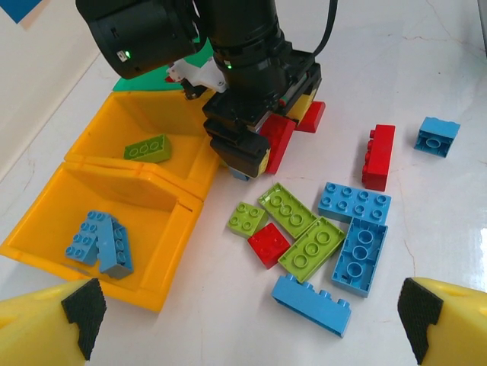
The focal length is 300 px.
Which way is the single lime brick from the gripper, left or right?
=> left
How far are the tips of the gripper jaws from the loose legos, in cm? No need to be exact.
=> 21
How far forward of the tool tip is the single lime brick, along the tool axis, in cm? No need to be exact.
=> 32
